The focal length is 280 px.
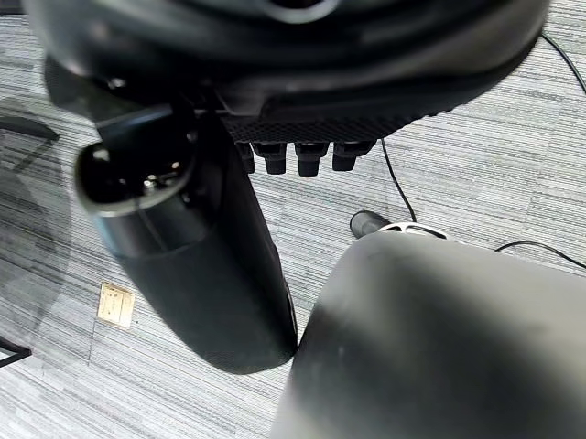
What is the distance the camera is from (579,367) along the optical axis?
57 millimetres

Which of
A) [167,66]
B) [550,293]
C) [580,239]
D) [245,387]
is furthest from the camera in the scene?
[245,387]

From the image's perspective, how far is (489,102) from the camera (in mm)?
546

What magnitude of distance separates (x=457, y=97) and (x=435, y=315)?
0.05 meters

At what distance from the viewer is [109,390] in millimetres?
814

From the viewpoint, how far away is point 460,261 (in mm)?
90

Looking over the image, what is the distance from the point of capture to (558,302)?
7.3cm

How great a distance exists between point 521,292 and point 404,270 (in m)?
0.03

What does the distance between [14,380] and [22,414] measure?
0.12 meters

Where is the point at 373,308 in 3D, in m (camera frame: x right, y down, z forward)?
(0.022, 0.022, 0.075)

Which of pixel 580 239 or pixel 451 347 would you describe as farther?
pixel 580 239

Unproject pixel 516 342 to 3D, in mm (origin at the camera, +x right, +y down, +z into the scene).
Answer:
(51, 26, 63)

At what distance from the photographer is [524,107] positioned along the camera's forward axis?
0.53m

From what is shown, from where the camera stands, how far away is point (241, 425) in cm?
72.0

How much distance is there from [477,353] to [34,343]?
1.24m

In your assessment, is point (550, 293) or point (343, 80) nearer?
point (343, 80)

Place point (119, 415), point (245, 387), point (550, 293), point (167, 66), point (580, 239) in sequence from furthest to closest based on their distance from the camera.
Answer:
point (119, 415) → point (245, 387) → point (580, 239) → point (550, 293) → point (167, 66)

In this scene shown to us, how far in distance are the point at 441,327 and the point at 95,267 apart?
37.63 inches

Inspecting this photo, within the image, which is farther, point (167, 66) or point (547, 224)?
point (547, 224)

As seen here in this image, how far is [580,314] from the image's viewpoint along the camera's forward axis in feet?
0.23

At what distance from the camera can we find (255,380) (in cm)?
70.3

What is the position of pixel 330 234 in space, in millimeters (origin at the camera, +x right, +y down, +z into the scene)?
(89, 16, 633)

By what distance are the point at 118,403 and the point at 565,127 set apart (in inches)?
50.21
